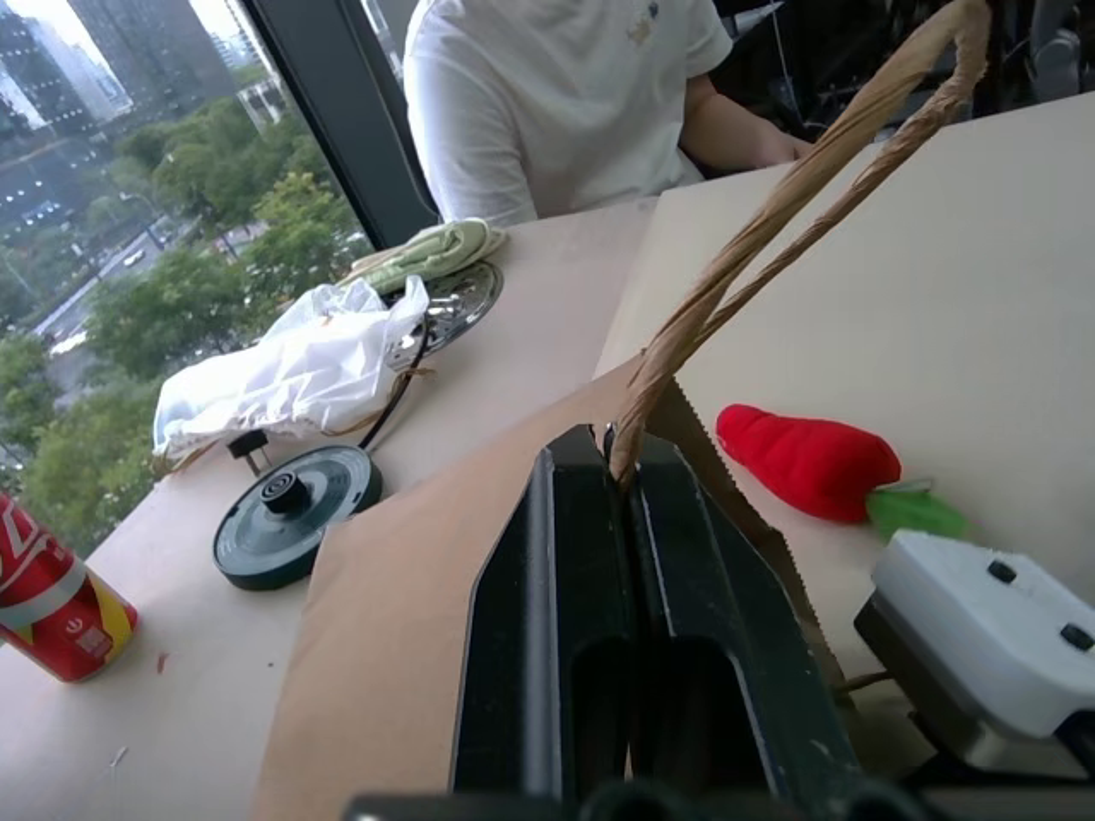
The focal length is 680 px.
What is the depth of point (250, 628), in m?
0.389
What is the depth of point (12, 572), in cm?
37.6
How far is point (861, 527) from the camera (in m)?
0.294
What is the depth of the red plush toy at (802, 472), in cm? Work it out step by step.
Real span ≈ 4.1 cm
Opposite edges: (794, 507), (816, 419)
Apparent span = √((816 - 794)² + (507 - 419)²) = 91 px
Depth = focal length · real span / apparent span = 680 · 4.1 / 91 = 30.6 cm
